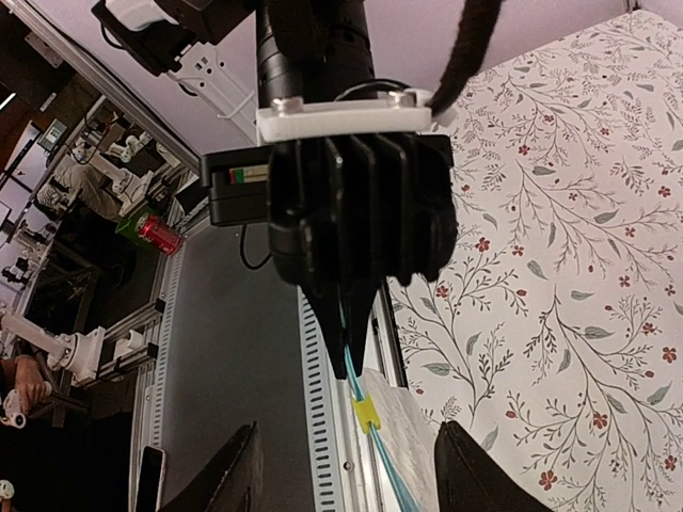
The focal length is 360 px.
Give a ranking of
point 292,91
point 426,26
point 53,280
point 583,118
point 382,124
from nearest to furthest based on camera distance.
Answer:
point 382,124 < point 292,91 < point 583,118 < point 426,26 < point 53,280

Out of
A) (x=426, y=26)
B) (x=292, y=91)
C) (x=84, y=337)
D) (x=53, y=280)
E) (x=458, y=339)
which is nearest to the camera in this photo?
(x=292, y=91)

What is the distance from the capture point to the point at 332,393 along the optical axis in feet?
1.408

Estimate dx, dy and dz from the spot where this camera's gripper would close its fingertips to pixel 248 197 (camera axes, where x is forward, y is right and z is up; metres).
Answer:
(0.038, -0.037, 0.073)

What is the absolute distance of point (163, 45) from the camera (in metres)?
0.330

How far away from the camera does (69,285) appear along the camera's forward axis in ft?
9.683

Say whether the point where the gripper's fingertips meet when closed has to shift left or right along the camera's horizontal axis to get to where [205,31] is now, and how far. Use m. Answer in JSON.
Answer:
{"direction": "left", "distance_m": 0.074}

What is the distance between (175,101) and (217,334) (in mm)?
449

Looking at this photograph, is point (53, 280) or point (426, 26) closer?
point (426, 26)

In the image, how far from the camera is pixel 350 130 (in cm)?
6.6

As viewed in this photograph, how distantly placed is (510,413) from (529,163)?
323mm

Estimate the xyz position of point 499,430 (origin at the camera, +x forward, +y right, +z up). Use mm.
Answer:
(308, 155, -174)

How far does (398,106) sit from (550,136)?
0.489 metres

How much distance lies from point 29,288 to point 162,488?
2.826 m

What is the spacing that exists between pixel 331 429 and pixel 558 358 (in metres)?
0.269

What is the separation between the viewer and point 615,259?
32.1cm

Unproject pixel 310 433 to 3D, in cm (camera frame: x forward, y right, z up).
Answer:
(41.4, -4.1, -22.3)

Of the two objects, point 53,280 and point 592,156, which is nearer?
point 592,156

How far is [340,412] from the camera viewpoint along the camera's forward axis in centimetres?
41.0

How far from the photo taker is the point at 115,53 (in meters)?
0.511

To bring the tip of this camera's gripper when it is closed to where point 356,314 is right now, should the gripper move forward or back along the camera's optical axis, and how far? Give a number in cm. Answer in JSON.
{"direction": "forward", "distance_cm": 5.5}

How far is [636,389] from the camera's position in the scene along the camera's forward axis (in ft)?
0.818

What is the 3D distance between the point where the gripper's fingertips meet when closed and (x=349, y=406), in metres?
0.340

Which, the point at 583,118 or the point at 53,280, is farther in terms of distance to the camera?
the point at 53,280

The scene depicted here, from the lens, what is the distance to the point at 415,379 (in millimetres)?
385

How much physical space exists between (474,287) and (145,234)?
71.6 cm

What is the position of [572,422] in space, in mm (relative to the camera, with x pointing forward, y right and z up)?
(272, 217, -160)
